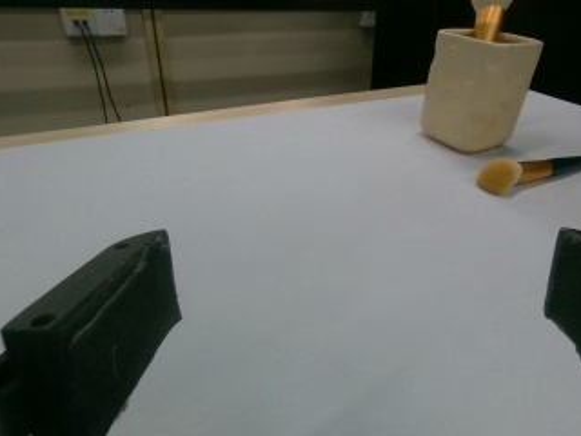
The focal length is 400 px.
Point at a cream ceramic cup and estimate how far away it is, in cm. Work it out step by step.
Pixel: (480, 77)
Edge pixels: (466, 152), (489, 42)
Span in pixels = √((489 - 466)² + (152 - 42)²) = 112 px
Physical span ≈ 10.4 cm
Distance = focal length · physical span / span in pixels = 400 · 10.4 / 112 = 37.1 cm
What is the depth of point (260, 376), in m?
0.18
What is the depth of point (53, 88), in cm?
123.3
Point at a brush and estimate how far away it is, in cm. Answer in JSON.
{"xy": [507, 173], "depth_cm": 33.6}
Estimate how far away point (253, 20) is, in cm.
148.6
